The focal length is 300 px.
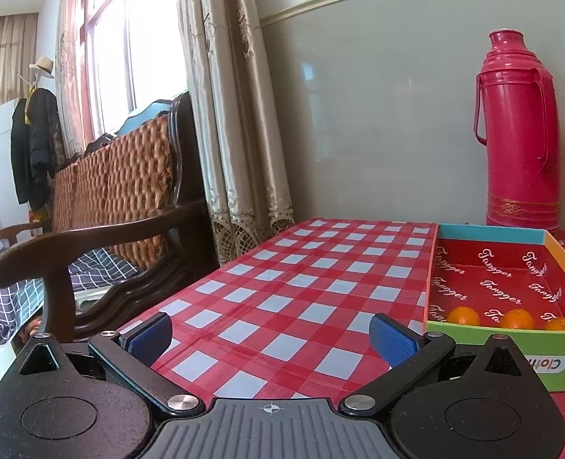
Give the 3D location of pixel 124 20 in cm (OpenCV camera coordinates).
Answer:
(-81.8, -112.3, 113.8)

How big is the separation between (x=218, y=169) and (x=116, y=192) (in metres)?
0.55

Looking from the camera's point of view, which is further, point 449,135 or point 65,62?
point 65,62

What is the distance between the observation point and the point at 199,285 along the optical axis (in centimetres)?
41.7

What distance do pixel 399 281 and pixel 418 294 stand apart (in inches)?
1.66

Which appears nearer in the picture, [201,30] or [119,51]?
[201,30]

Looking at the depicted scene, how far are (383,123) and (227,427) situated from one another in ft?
2.15

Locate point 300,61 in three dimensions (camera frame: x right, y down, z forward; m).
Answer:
(0.048, -0.416, 0.664)

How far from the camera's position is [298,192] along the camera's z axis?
2.527ft

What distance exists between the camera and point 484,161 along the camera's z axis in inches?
19.55

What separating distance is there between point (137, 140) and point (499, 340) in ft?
3.44

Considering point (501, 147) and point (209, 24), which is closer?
point (501, 147)

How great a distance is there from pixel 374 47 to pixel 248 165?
405mm

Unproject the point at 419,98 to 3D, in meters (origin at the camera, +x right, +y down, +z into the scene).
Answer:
(0.287, -0.276, 0.540)

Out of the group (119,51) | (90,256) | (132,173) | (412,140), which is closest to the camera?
(412,140)

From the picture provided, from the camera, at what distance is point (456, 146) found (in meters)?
0.52

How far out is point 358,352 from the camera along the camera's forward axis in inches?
9.43

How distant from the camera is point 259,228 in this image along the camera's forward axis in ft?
2.37

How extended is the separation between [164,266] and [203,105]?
43.1 centimetres

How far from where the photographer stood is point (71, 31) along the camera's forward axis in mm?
1307

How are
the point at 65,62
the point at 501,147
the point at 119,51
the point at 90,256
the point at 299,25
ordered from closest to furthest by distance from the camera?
1. the point at 501,147
2. the point at 299,25
3. the point at 90,256
4. the point at 119,51
5. the point at 65,62

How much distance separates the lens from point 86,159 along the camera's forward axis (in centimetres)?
123.2

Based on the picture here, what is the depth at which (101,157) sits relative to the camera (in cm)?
110.2
